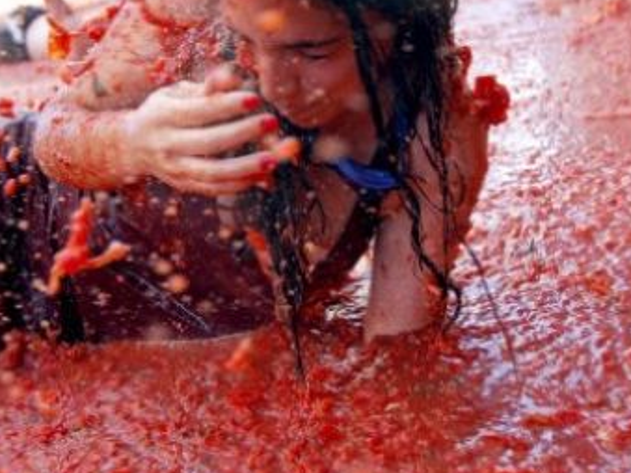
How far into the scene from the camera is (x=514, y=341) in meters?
1.99

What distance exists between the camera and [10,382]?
7.05 feet

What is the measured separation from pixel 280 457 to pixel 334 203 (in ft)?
1.73

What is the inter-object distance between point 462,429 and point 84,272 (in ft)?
2.97

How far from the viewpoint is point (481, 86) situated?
6.45ft

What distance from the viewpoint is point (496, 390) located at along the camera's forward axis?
182 cm

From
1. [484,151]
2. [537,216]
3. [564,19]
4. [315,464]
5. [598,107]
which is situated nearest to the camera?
[315,464]

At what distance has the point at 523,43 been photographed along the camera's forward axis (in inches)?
205

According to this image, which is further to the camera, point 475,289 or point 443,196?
point 475,289

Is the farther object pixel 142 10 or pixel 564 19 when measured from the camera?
pixel 564 19

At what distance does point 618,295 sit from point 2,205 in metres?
1.39

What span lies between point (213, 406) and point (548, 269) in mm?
905

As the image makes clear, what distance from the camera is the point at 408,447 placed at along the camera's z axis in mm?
1669

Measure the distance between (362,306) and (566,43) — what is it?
10.2 ft

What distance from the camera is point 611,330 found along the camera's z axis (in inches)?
76.8

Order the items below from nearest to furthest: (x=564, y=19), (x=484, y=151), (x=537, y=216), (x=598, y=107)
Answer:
(x=484, y=151)
(x=537, y=216)
(x=598, y=107)
(x=564, y=19)

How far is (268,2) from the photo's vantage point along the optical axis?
1.49 meters

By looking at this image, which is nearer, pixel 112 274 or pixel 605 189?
pixel 112 274

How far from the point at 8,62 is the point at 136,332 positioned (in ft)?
18.3

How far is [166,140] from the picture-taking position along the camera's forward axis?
5.14 feet

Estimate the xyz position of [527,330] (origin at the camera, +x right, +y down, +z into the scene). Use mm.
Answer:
(451, 199, 2031)

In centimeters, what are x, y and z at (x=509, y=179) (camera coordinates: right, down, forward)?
(62, -18, 302)

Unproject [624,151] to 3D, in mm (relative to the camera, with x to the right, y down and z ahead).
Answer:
(994, -273, 3039)
